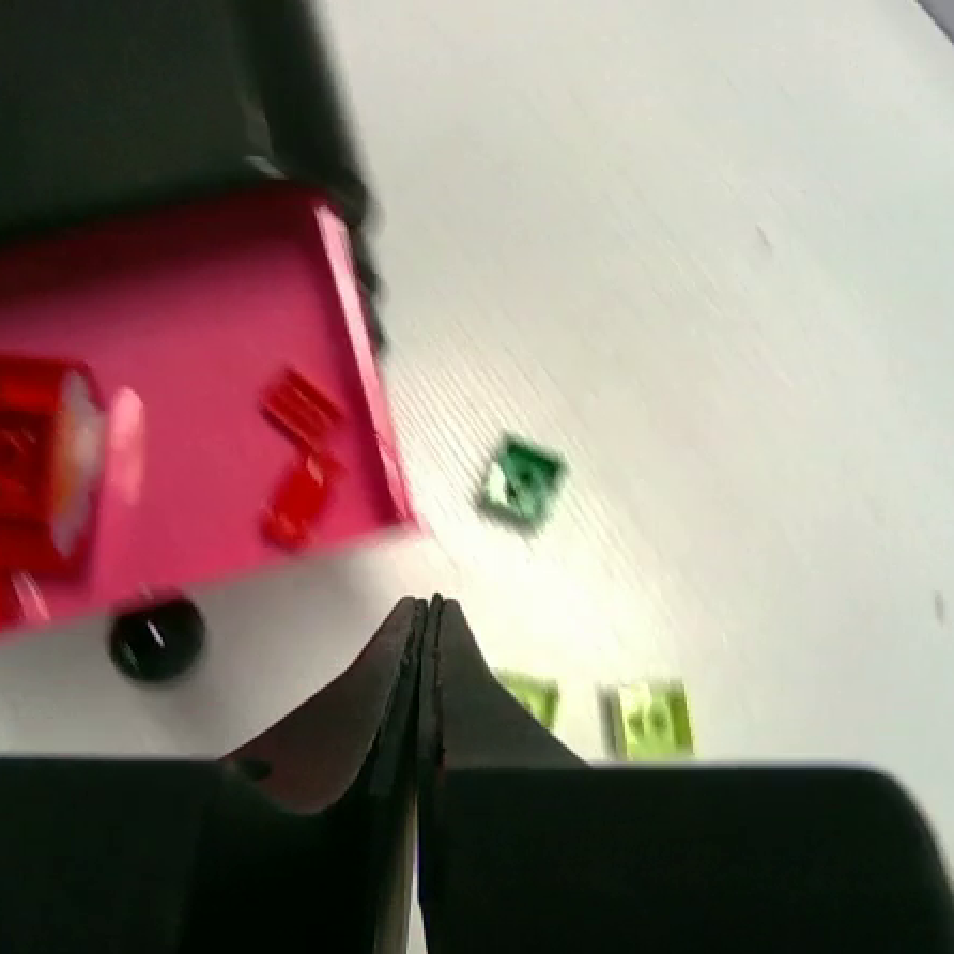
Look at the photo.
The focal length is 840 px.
### Pushing the knob from its right side in the image, would it travel toward the middle or the edge of the photo?
(A) the middle (B) the edge
(B)

### With the camera held level facing south, which way from centre lies the knob, west or east?
(A) east (B) west
(A)

### With only the camera's flash as light, would the small dark green lego seen at (518, 480) receive less flash light than the knob?
(A) no (B) yes
(B)

